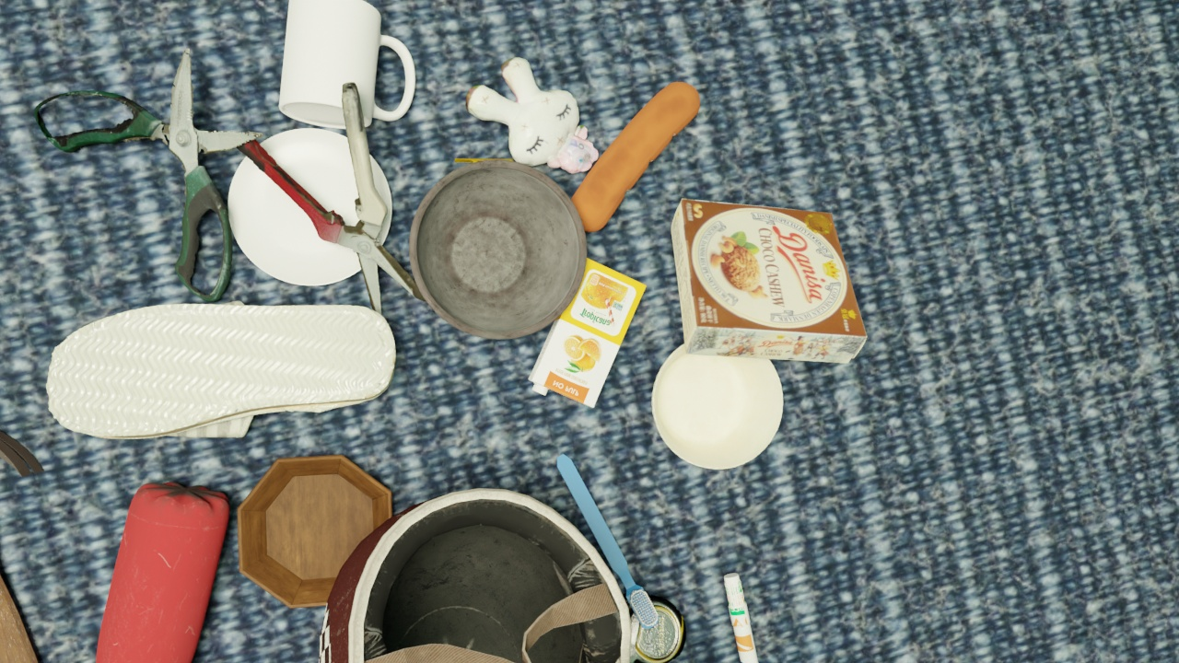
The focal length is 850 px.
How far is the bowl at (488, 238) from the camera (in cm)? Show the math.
Edge pixels: (498, 160), (498, 338)
Physical span across the line of sight ≈ 15.1 cm
Apparent span = 338 − 160 = 178 px
Depth = focal length × physical span ÷ apparent span = 850 × 15.1 ÷ 178 = 72.1 cm
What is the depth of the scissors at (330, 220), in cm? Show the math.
Edge pixels: (351, 83), (417, 298)
Physical span across the line of sight ≈ 18.3 cm
Apparent span = √((417 − 351)² + (298 − 83)²) = 225 px
Depth = focal length × physical span ÷ apparent span = 850 × 18.3 ÷ 225 = 69.1 cm
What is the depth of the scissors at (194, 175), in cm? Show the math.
Edge pixels: (43, 100), (224, 293)
Physical span across the line of sight ≈ 21.6 cm
Apparent span = √((224 − 43)² + (293 − 100)²) = 265 px
Depth = focal length × physical span ÷ apparent span = 850 × 21.6 ÷ 265 = 69.3 cm
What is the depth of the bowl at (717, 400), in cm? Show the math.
Edge pixels: (651, 407), (783, 407)
Physical span across the line of sight ≈ 11.6 cm
Apparent span = 783 − 651 = 132 px
Depth = focal length × physical span ÷ apparent span = 850 × 11.6 ÷ 132 = 74.7 cm
